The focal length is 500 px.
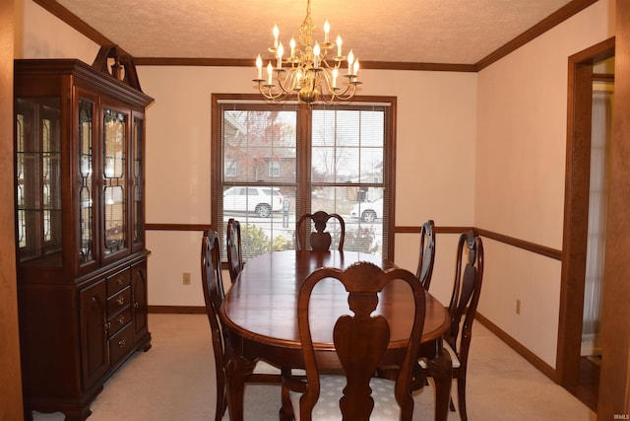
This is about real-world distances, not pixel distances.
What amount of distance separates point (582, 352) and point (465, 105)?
97.9 inches

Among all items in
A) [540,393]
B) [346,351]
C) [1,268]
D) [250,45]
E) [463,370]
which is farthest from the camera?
[250,45]

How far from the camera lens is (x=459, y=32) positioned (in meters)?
3.87

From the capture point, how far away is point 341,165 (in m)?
4.97

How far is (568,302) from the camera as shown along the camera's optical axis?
3.26 m

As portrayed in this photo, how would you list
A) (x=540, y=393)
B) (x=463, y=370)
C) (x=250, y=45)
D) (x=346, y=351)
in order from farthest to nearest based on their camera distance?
(x=250, y=45)
(x=540, y=393)
(x=463, y=370)
(x=346, y=351)

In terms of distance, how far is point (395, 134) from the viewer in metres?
4.94

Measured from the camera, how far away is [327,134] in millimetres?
4930

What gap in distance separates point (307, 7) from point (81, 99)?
152cm

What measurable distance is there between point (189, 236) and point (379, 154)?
2060 mm

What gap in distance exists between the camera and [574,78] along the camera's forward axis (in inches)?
128

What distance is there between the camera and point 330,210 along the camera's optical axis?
16.4ft

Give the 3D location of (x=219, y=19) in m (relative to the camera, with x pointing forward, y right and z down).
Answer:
(3.65, -0.71, -1.40)

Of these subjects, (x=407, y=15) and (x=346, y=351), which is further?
(x=407, y=15)

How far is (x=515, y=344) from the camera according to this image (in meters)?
3.96

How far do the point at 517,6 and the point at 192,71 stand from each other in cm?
296

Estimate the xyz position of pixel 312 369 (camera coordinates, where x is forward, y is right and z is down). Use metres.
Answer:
(1.62, -0.01, 0.52)

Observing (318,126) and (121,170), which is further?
(318,126)

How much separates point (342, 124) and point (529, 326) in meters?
2.49

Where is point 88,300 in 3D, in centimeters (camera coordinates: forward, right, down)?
(285, -130, 51)

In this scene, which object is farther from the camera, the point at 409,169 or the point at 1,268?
the point at 409,169

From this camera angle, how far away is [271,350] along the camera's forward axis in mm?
1823

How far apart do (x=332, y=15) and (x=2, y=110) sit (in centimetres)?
234
